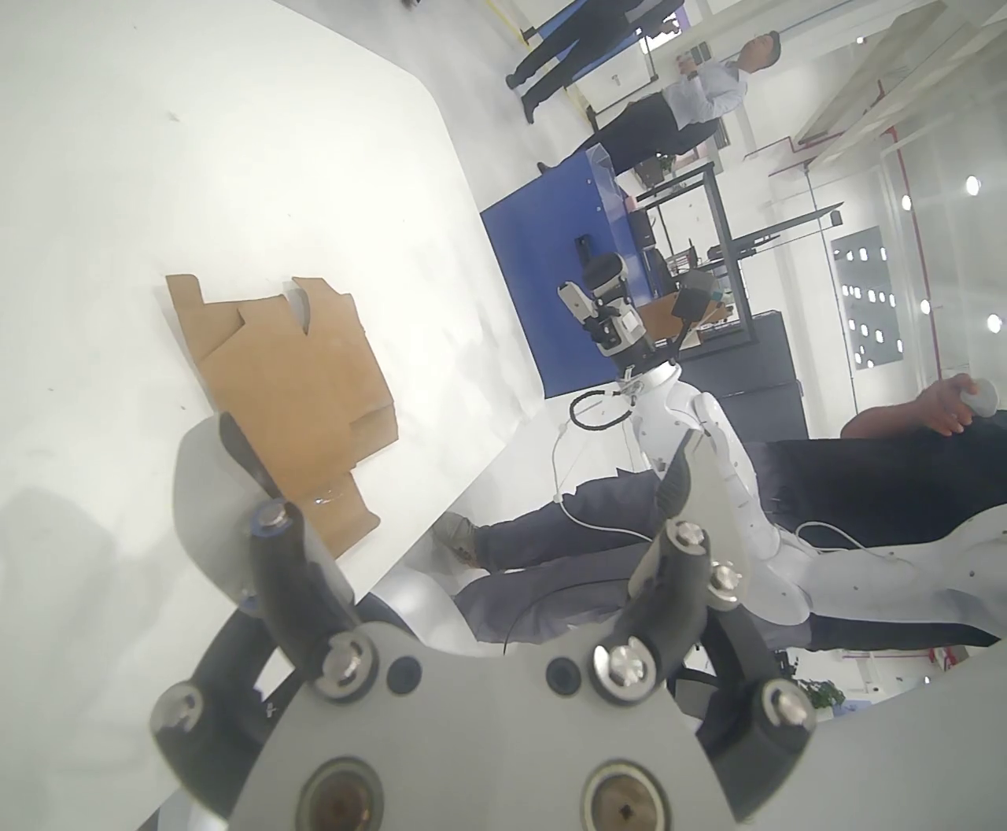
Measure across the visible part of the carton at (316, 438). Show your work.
Actual span ~ 20.9 cm
Opposite edges: (260, 299), (358, 541)
Apparent span = sqrt((358 - 260)**2 + (541 - 299)**2) = 261 px
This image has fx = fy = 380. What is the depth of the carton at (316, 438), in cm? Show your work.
Distance = focal length * actual span / apparent span = 380 * 20.9 / 261 = 30.4 cm
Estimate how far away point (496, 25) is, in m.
2.963
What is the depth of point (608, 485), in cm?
104.4
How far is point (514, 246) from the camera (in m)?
0.694
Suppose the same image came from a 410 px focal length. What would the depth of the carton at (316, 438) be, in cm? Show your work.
Distance = focal length * actual span / apparent span = 410 * 20.9 / 261 = 32.8 cm
